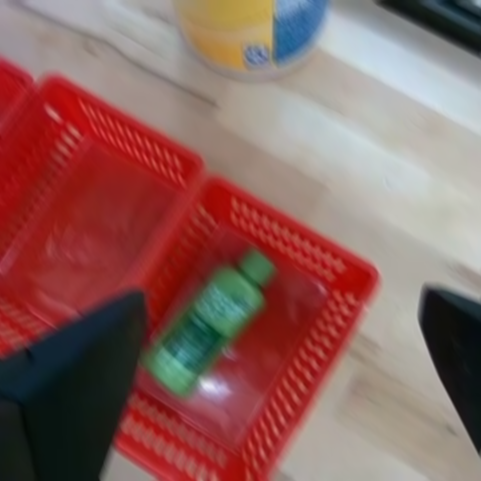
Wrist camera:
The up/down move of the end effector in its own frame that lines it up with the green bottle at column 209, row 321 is 8.2 cm down.
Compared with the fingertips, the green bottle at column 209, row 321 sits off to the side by 3.7 cm left.
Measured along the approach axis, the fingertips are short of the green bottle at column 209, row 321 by 13.2 cm.
